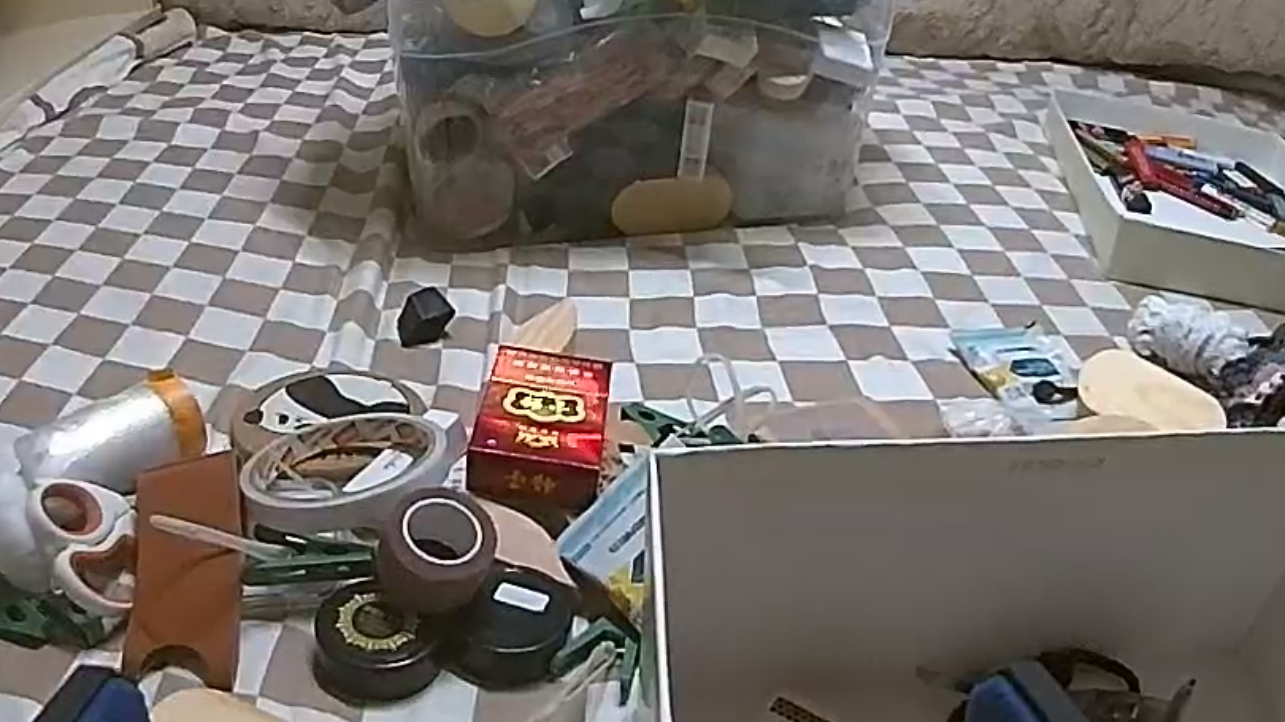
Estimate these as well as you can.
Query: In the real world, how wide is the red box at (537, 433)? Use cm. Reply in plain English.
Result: A grasp on the red box at (537, 433) requires a jaw opening of about 5.7 centimeters.
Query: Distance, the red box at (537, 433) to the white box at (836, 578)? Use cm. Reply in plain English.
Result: The distance separating the red box at (537, 433) and the white box at (836, 578) is roughly 16.0 centimeters.
